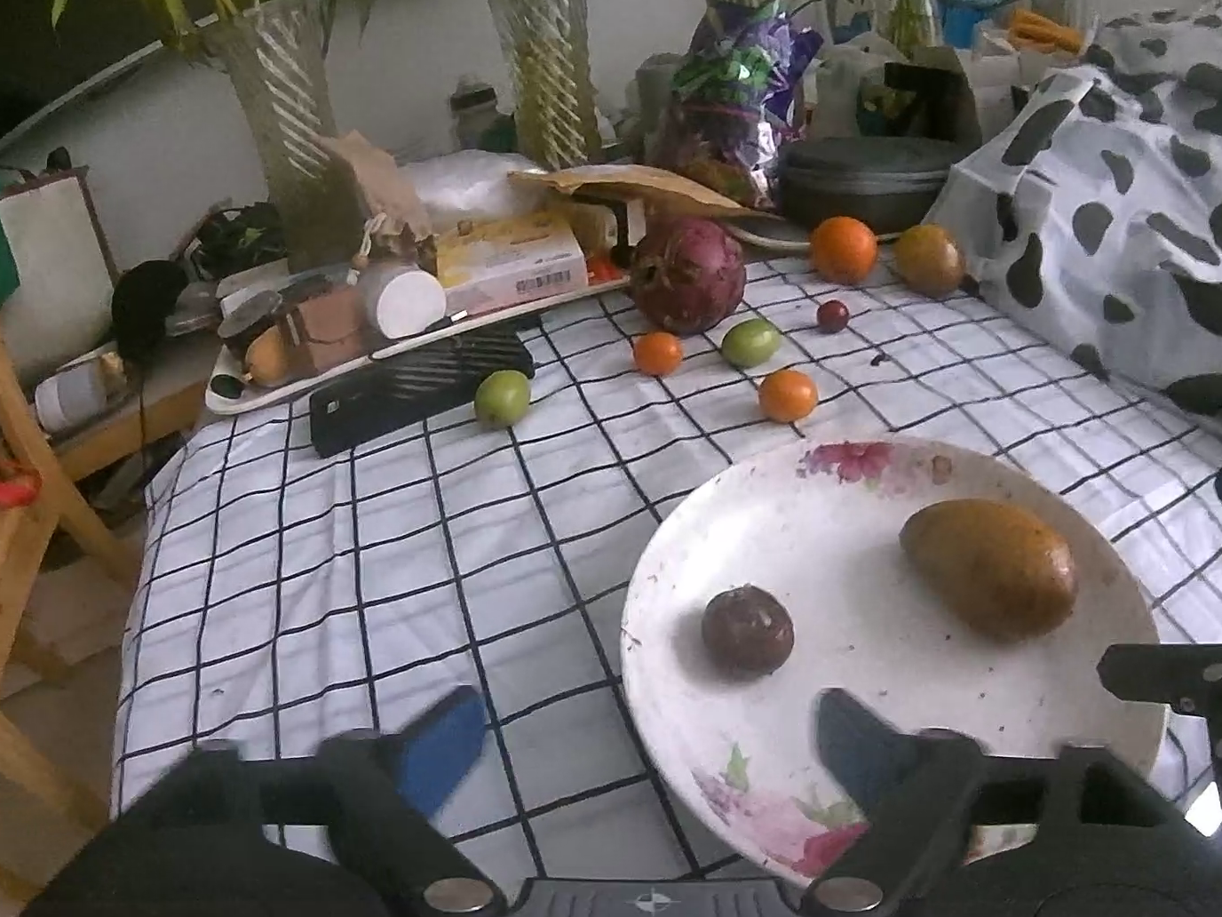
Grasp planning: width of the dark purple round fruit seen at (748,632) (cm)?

About 3.2 centimeters, judging by the image.

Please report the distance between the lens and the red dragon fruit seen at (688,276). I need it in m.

0.372 meters from the camera.

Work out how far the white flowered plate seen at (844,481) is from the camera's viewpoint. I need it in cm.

Maybe 28.2 centimeters.

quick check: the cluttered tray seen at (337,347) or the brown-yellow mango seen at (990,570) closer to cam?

The brown-yellow mango, I think.

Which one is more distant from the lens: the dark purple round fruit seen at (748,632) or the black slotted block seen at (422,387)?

Looks like the black slotted block.

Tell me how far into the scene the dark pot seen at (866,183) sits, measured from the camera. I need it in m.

Close to 0.447 meters.

